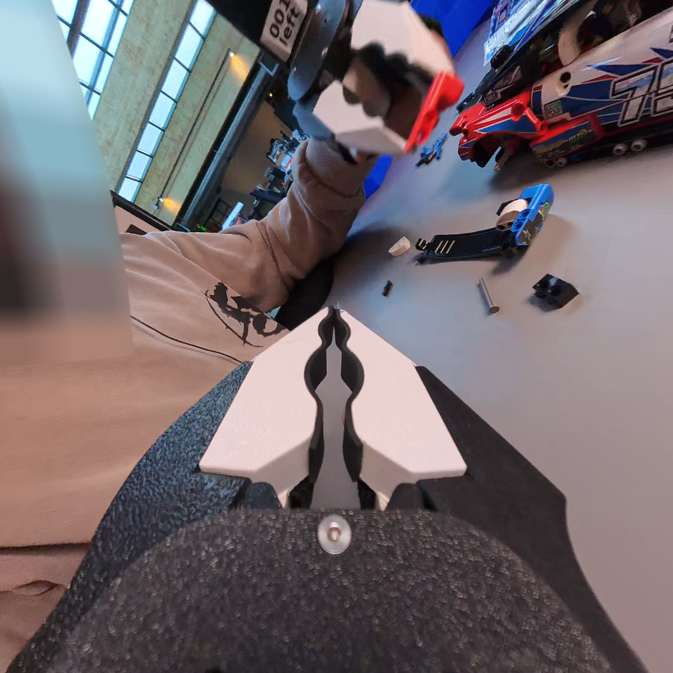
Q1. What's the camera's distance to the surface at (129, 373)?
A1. about 251 mm

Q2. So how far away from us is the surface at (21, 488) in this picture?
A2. about 173 mm

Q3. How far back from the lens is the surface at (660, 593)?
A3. about 80 mm

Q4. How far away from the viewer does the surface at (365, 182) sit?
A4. about 483 mm

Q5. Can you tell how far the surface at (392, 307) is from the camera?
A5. about 269 mm

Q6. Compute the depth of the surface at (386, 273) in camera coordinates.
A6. about 314 mm

